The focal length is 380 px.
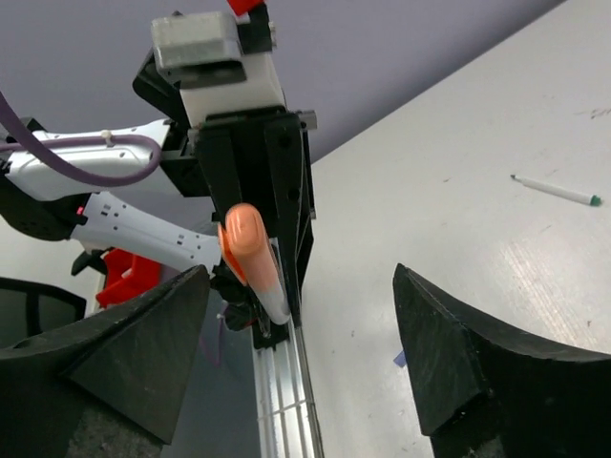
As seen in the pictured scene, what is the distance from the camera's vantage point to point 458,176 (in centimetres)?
59.0

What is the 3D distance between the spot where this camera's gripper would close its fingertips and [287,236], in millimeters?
85

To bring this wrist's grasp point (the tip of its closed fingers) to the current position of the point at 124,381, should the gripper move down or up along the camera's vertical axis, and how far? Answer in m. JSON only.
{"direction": "down", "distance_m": 0.017}

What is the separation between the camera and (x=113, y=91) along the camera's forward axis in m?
0.656

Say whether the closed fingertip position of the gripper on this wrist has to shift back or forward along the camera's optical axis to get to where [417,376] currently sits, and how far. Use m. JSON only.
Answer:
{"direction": "back", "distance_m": 0.031}

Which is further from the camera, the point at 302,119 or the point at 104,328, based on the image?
the point at 302,119

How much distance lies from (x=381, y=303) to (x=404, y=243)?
10.1 cm

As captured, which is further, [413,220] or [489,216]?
[413,220]

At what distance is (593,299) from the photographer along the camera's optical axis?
41.4cm

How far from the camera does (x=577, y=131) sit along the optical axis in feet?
1.698

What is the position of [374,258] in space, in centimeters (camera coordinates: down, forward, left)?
(5.0, 60.6, -9.9)

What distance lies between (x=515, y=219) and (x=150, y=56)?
0.472 meters

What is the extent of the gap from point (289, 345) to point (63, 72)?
589 millimetres

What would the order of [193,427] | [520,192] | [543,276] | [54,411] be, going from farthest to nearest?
[193,427]
[520,192]
[543,276]
[54,411]

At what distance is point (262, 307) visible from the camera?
0.225 meters

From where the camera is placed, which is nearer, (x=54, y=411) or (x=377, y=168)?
(x=54, y=411)

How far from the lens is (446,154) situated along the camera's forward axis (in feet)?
2.053

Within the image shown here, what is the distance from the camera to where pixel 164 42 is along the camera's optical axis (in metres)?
0.179

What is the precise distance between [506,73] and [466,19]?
5.37 inches

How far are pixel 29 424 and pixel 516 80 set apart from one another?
730mm

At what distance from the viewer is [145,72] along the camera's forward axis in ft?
0.868

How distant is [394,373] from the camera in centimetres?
49.8

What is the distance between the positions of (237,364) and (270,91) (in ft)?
1.802

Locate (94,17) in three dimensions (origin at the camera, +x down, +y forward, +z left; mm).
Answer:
(-321, 570, 336)

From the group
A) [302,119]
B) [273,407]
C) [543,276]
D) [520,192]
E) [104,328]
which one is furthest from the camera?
[273,407]

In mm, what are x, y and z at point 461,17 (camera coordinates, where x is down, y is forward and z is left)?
(-383, 679, -271)

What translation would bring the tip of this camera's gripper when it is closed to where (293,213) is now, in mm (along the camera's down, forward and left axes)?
(-27, 84, 7)
